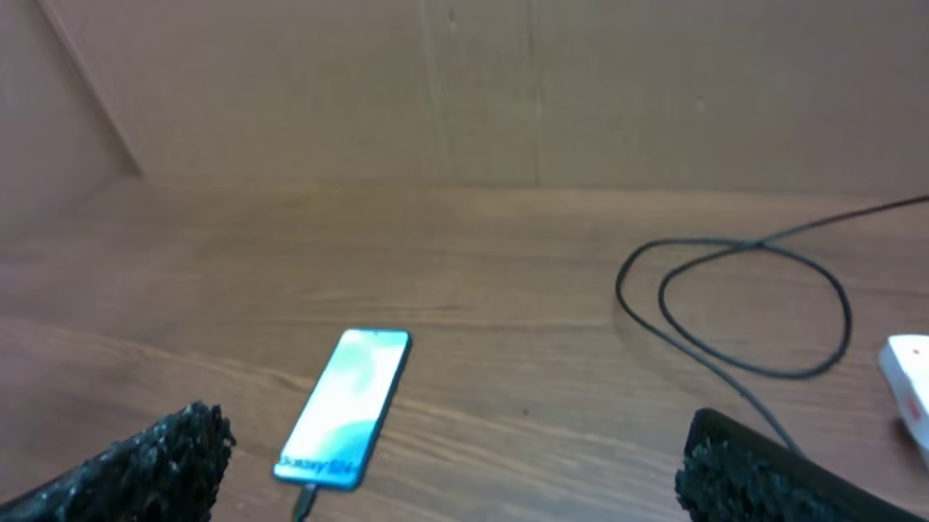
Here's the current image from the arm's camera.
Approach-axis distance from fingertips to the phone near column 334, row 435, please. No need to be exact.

roughly 219 millimeters

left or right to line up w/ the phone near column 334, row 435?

left

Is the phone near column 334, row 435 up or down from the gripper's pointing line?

down

